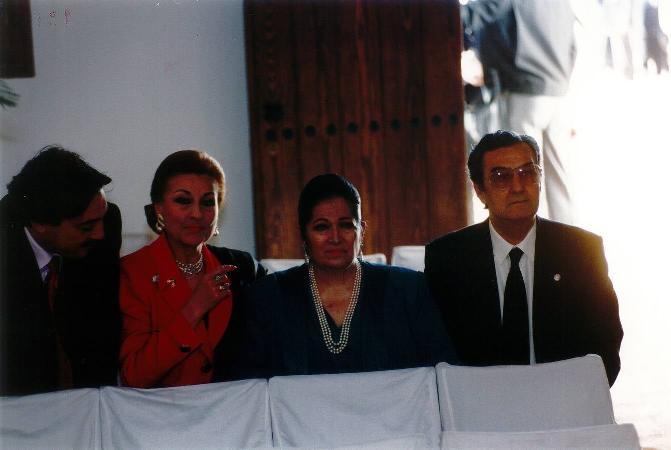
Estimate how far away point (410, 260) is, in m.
2.611
